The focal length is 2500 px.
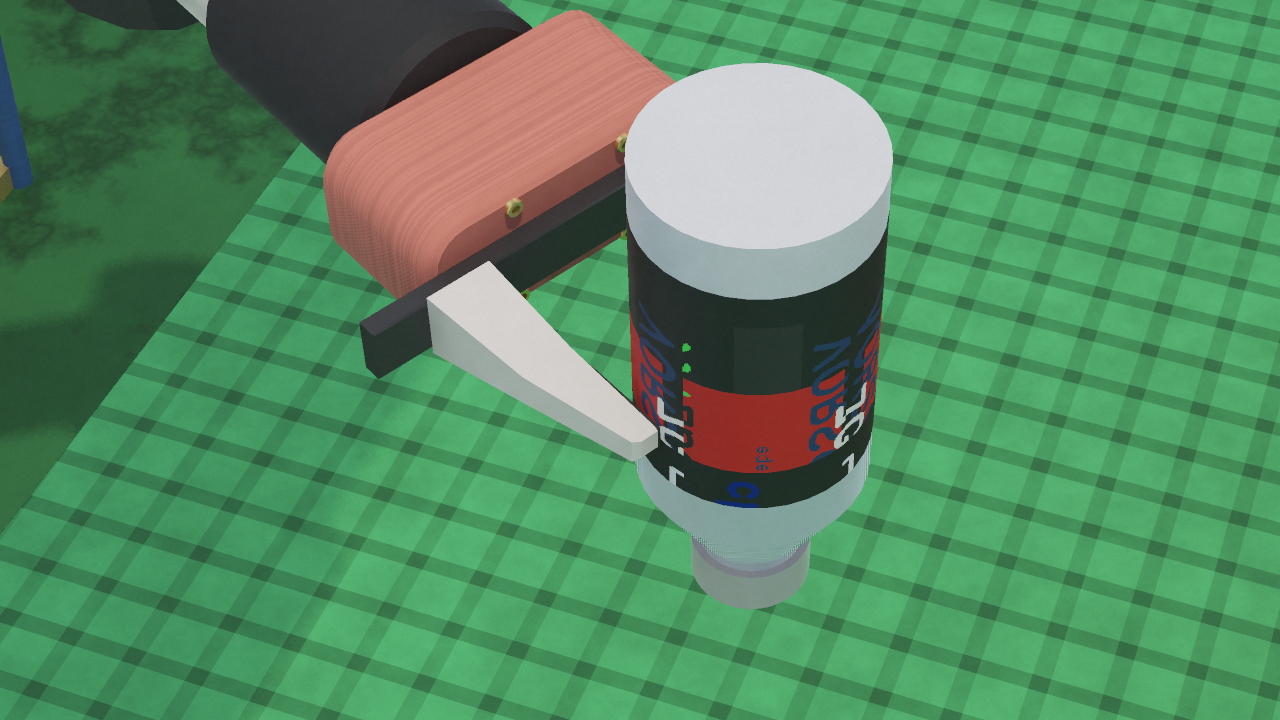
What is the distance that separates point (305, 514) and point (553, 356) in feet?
5.008

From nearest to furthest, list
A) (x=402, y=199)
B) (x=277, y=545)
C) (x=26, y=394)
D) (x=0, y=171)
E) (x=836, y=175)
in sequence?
(x=836, y=175) → (x=402, y=199) → (x=26, y=394) → (x=0, y=171) → (x=277, y=545)

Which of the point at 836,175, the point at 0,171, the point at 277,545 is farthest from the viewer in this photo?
the point at 277,545

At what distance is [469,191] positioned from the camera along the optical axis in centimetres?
59.1

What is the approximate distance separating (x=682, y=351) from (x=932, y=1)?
208.4cm

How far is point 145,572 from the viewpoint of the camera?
2.031m

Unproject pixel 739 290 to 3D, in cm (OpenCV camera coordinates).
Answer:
(2.1, -1.4, 51.5)

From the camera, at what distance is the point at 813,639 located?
6.503ft

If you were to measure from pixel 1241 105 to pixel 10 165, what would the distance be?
162.4 centimetres

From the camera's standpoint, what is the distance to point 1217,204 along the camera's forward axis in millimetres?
2347

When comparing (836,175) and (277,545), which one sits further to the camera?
(277,545)

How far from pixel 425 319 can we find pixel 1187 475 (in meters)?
1.606

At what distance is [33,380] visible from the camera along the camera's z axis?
1011mm

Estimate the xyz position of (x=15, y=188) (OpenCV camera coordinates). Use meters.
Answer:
(-0.274, -0.075, 1.094)

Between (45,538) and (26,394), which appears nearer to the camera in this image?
(26,394)

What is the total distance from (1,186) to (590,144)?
55.0 centimetres

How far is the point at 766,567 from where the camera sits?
24.10 inches

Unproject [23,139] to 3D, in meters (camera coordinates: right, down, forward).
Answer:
(-0.267, -0.095, 1.081)

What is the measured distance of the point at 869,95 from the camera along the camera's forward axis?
96.87 inches

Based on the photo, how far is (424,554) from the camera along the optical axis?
204.5cm

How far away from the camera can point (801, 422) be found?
21.61 inches

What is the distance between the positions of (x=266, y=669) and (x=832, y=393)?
4.833 ft
